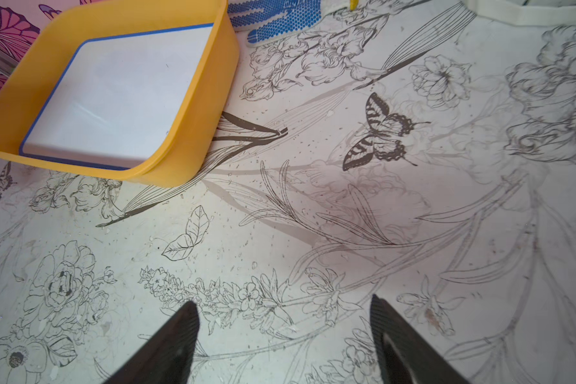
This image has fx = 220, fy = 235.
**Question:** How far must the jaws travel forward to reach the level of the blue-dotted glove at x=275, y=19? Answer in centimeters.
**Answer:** The blue-dotted glove at x=275, y=19 is 31.4 centimeters ahead.

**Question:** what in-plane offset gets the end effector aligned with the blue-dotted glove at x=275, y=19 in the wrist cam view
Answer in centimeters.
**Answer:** I'd say 1.6 centimeters left and 15.2 centimeters up.

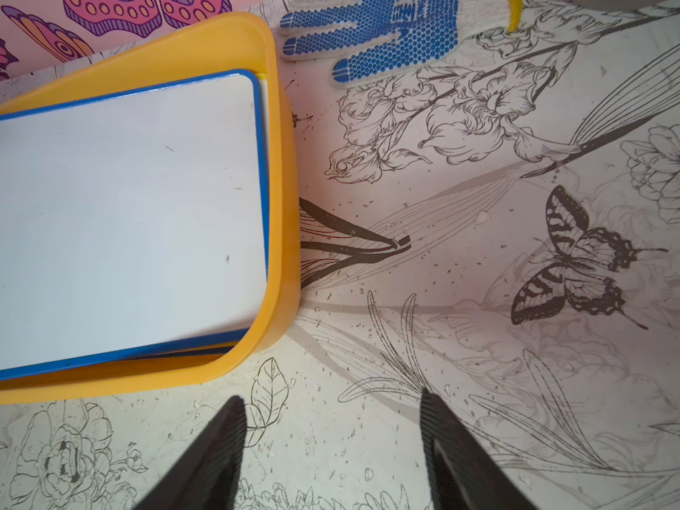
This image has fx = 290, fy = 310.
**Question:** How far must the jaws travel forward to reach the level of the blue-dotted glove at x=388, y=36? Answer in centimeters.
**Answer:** The blue-dotted glove at x=388, y=36 is 24.1 centimeters ahead.

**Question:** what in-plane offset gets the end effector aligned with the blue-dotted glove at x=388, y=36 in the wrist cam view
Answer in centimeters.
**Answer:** I'd say 4.7 centimeters right and 13.2 centimeters up.

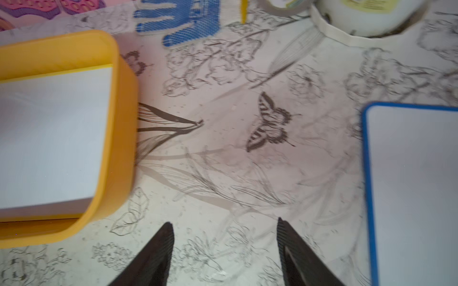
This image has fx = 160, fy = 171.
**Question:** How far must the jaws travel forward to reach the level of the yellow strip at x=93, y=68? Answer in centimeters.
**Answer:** The yellow strip at x=93, y=68 is 24.6 centimeters ahead.

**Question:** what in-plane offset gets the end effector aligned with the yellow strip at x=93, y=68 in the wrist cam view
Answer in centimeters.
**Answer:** I'd say 23.9 centimeters left and 6.6 centimeters up.

